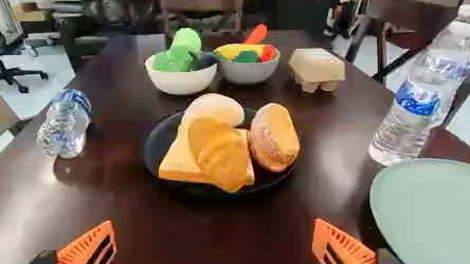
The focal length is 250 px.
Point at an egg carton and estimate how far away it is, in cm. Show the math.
Location: (317, 68)
Endpoints: (291, 70), (344, 70)
Apparent size = 344 - 291 = 53 px
Real size ≈ 11.6 cm
Depth = focal length · real size / apparent size = 250 · 11.6 / 53 = 54.7 cm
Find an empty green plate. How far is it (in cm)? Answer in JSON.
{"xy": [468, 231], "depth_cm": 28.2}
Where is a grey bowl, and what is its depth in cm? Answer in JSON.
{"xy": [248, 70], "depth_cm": 57.8}
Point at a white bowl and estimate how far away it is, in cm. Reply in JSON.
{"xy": [180, 81], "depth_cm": 53.6}
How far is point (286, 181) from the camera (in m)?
0.35
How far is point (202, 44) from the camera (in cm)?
90.6
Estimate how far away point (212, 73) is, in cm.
56.4
